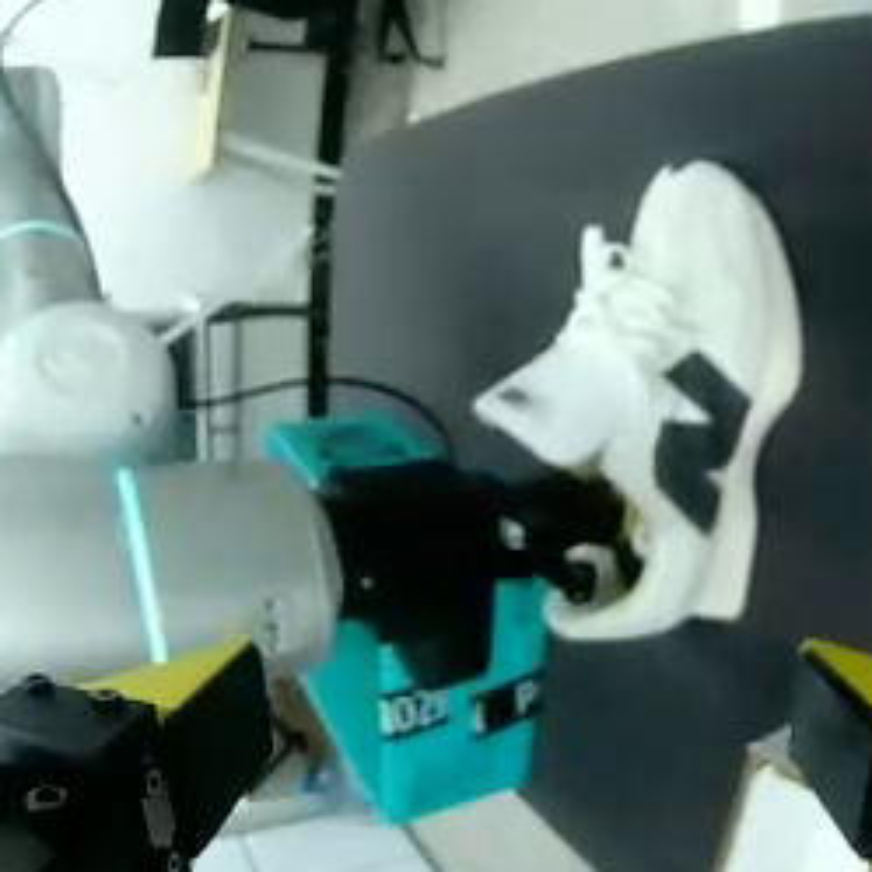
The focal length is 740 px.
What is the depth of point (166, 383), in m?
0.28
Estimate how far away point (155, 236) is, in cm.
283.4
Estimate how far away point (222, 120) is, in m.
2.42
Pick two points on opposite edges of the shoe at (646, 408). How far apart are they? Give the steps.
True span ~ 23.0 cm
Endpoints: (613, 244), (690, 618)
Span in pixels = sqrt((690 - 613)**2 + (618 - 244)**2) = 382 px
